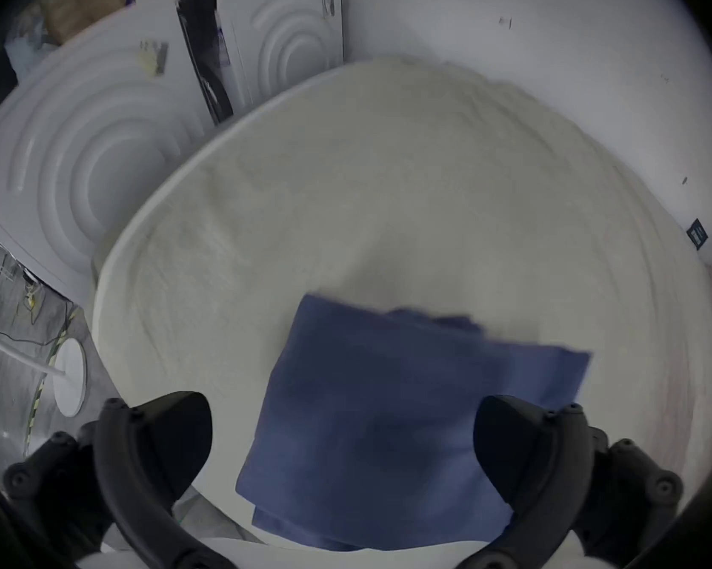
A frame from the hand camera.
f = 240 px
depth reading for pixel (256, 104):
0.536 metres
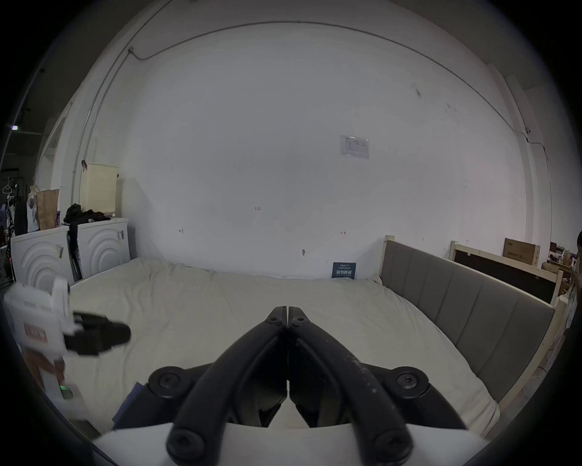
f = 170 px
depth reading for pixel (160, 264):
1.054 metres
